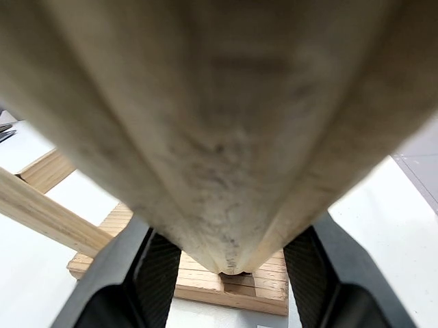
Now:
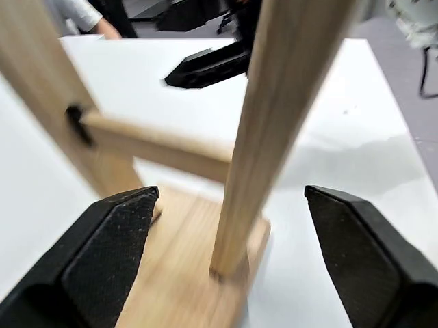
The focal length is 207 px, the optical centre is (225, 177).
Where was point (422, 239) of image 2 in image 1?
[405, 208]
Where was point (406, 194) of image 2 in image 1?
[382, 178]
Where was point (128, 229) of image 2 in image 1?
on the gripper
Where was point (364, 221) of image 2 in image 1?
on the gripper
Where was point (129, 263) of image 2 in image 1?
on the gripper
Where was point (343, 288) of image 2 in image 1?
on the gripper
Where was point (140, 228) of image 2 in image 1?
on the gripper
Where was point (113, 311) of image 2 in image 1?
on the gripper
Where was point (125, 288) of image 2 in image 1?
on the gripper
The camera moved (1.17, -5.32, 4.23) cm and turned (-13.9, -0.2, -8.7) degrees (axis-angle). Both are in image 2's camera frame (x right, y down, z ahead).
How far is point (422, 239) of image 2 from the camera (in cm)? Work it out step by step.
Same point in image 1: (405, 208)
Lens distortion: small
Without the rotation = (405, 208) rotated by (13.9, 0.2, 8.7) degrees = (399, 184)
Disparity in y = 184 - 239 = -55 px
Pixels from centre = 184 - 177 = 7 px
Depth = (focal length · move down - pixels from centre · move ahead) / disparity = (207 · (-5.32) - 7 · 4.23) / (-55) = (-1101.24 - 29.61) / (-55) = -1130.85 / (-55) = 20.6 cm
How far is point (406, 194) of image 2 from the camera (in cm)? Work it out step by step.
Same point in image 1: (382, 178)
Lens distortion: small
Without the rotation = (382, 178) rotated by (13.9, 0.2, 8.7) degrees = (387, 152)
Disparity in y = 152 - 194 = -42 px
Pixels from centre = 152 - 177 = -25 px
Depth = (focal length · move down - pixels from centre · move ahead) / disparity = (207 · (-5.32) - (-25) · 4.23) / (-42) = (-1101.24 - (-105.75)) / (-42) = -995.49 / (-42) = 23.7 cm
